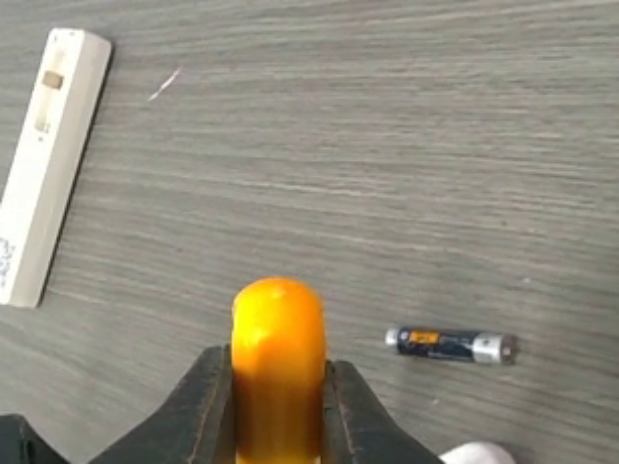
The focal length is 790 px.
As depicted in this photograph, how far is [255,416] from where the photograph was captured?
0.431 ft

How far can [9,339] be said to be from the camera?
0.437m

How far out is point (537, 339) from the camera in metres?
0.238

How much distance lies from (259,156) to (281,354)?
0.707 ft

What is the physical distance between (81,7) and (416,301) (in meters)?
0.292

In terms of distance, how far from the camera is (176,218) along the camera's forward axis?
36.1 cm

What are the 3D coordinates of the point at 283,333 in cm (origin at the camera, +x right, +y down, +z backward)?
(-0.4, 1.6, -12.5)

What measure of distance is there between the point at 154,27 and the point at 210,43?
49mm

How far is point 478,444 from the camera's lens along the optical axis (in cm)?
23.5

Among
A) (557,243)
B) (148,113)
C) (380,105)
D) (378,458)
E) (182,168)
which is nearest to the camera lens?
(378,458)

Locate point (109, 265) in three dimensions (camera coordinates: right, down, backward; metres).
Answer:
(-0.099, 0.017, -0.388)

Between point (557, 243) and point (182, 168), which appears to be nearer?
point (557, 243)

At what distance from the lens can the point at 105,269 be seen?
390 mm

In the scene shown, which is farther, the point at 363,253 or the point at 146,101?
the point at 146,101

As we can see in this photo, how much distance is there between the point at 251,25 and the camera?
0.355 m

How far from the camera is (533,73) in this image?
0.848ft

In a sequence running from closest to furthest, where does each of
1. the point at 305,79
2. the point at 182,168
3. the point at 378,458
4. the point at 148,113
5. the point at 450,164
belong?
1. the point at 378,458
2. the point at 450,164
3. the point at 305,79
4. the point at 182,168
5. the point at 148,113

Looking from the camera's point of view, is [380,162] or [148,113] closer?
[380,162]

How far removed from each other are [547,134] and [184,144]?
0.583ft

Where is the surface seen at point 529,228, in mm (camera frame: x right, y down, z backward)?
(68, -1, -248)

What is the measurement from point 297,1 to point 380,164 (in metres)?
0.092

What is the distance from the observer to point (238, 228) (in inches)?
13.13

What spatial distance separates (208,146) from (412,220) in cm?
11.9
